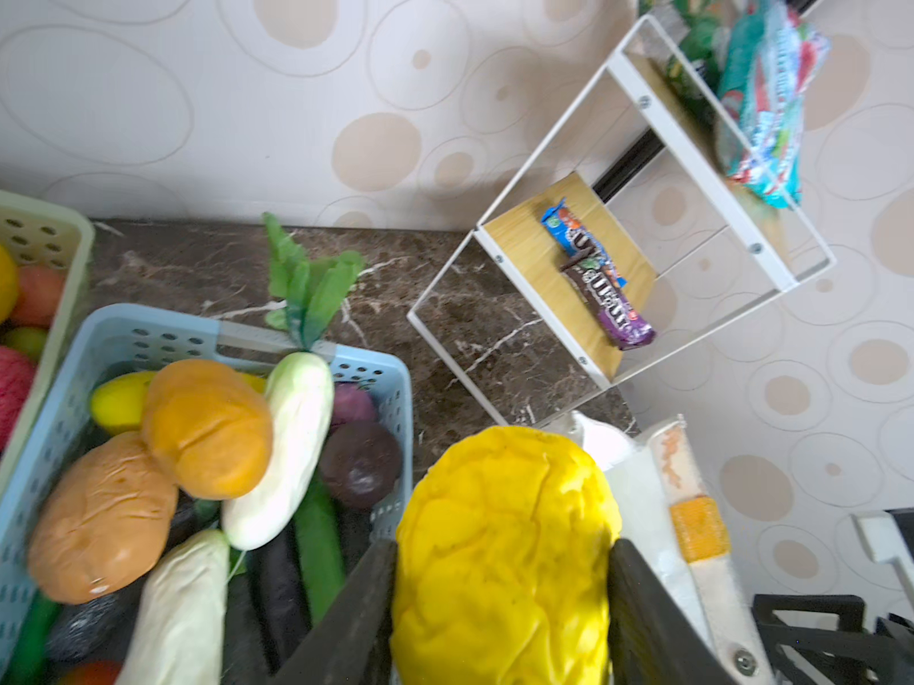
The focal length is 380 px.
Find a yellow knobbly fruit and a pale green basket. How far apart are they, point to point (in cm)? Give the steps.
Yellow knobbly fruit: pixel (510, 524), depth ≈ 8.5 cm
Pale green basket: pixel (45, 234), depth ≈ 25.4 cm
Offset across the image ≈ 32.2 cm
Depth offset = 25.4 - 8.5 = 16.9 cm
Straight-line distance = sqrt(offset across the image^2 + depth offset^2) = sqrt(32.2^2 + 16.9^2) = 36.4 cm
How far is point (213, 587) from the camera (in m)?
0.225
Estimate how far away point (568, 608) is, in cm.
7.7
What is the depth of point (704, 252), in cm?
63.4
